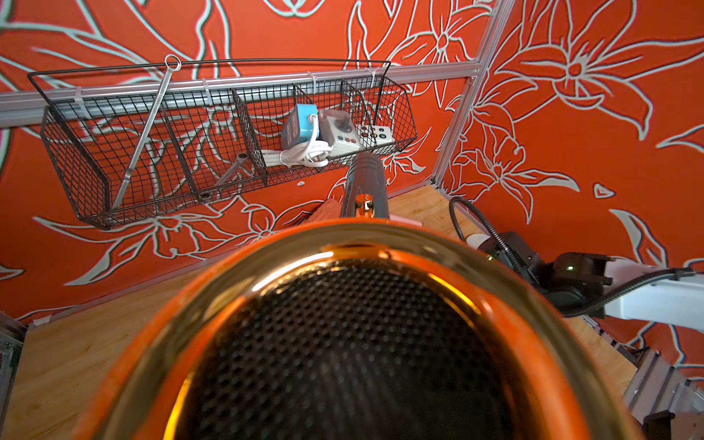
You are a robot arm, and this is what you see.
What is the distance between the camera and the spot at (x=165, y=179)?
about 473 mm
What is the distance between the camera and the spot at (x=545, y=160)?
about 693 mm
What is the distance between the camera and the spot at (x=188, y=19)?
about 361 mm
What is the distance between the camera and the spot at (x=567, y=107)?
about 618 mm
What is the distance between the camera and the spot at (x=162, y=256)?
about 569 mm
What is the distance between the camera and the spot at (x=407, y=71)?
about 625 mm
